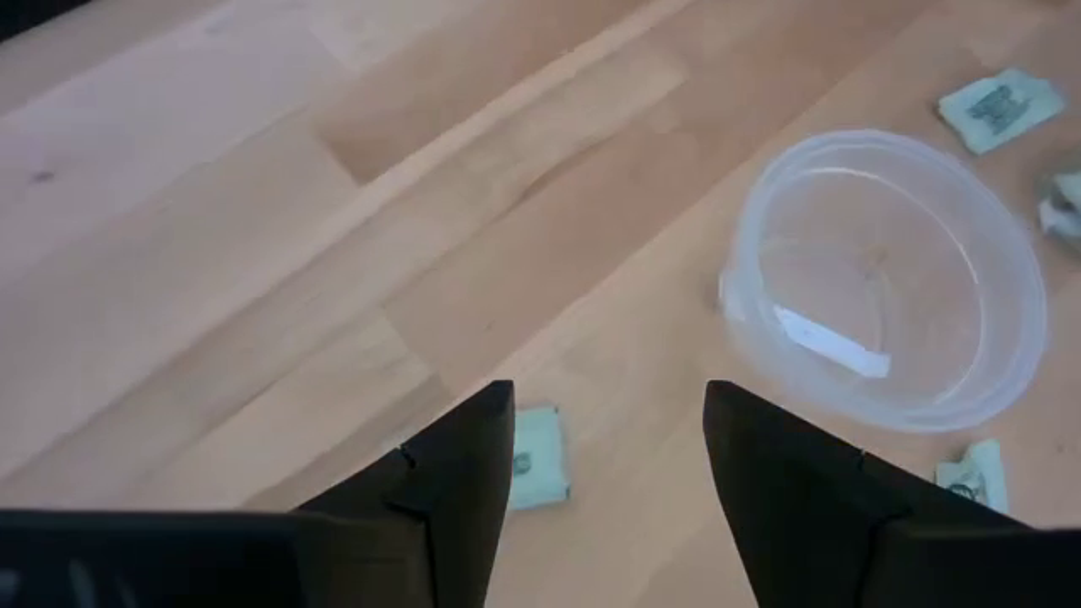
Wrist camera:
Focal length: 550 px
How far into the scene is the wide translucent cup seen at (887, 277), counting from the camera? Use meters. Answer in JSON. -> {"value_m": 0.241}
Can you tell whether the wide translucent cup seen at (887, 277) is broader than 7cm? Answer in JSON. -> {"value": true}
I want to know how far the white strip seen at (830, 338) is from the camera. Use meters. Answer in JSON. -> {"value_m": 0.226}
